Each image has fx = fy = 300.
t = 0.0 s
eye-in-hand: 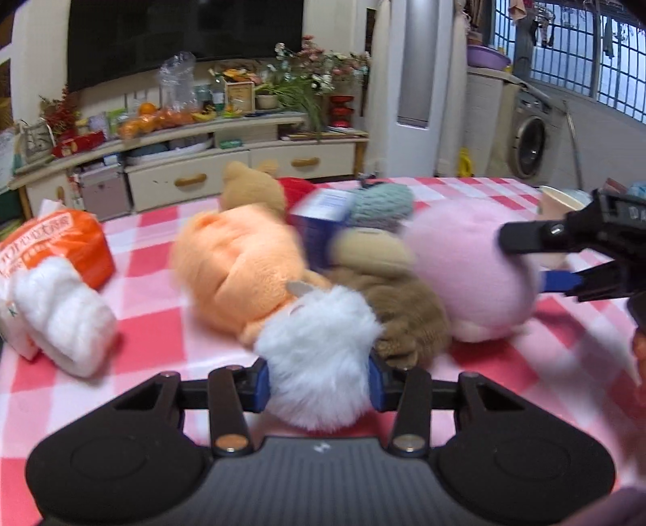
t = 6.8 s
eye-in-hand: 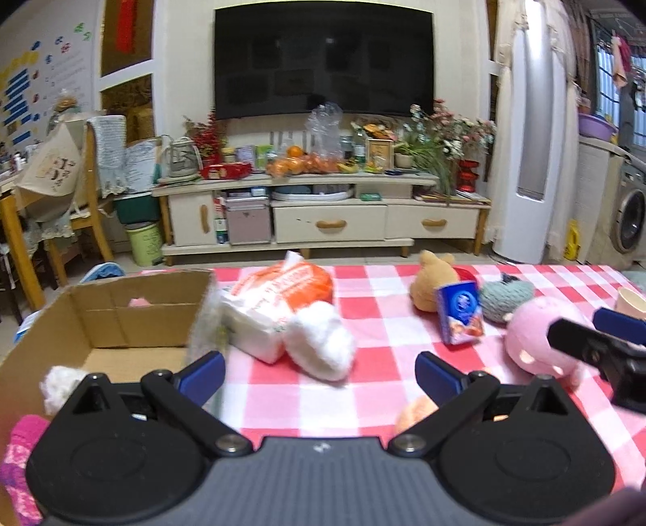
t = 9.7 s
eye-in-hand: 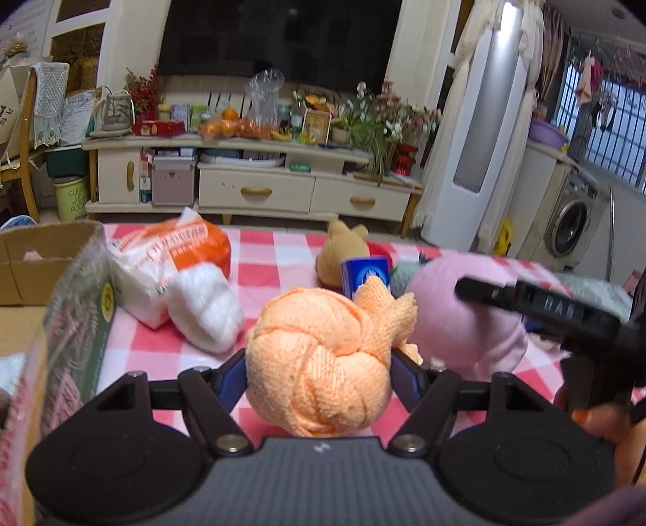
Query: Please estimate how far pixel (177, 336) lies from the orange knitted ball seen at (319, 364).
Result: 202 mm.
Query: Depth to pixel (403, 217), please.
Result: 1541 mm.
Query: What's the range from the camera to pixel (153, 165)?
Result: 1063 mm.
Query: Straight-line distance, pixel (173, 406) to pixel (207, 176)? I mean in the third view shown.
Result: 1262 mm.
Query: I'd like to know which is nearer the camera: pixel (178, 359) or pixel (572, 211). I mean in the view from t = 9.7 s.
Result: Pixel (178, 359).
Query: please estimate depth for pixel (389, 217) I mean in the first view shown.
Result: 257 mm.
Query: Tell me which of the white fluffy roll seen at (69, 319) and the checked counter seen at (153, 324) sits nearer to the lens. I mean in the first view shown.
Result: The white fluffy roll.
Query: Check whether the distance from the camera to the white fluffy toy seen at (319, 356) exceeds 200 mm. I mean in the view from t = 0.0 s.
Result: No.
